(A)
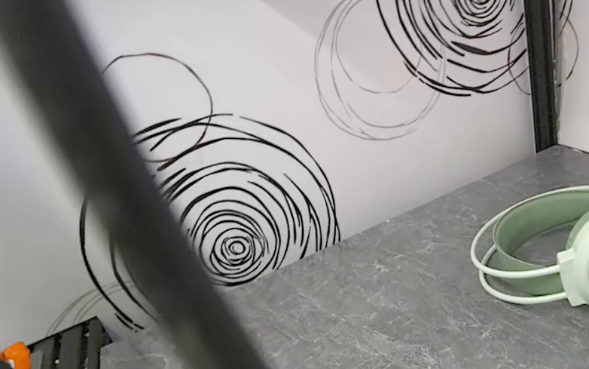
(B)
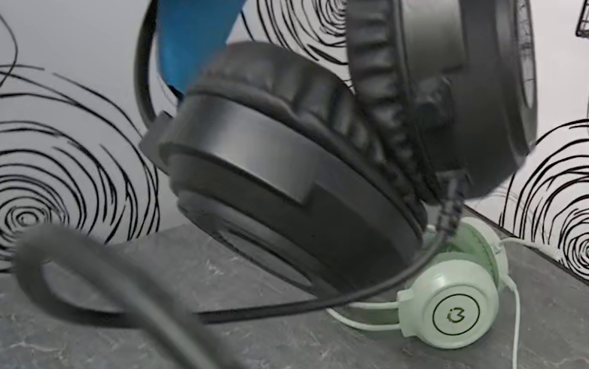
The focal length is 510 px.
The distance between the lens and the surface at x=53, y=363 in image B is 537 millimetres.
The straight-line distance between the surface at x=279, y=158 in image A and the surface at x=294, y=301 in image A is 206 millimetres.
